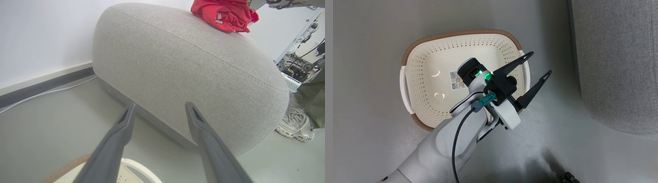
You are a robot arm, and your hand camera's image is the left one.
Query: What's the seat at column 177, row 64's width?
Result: Just about 33.0 centimetres.
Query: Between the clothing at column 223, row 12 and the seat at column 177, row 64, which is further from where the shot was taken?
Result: The clothing is more distant.
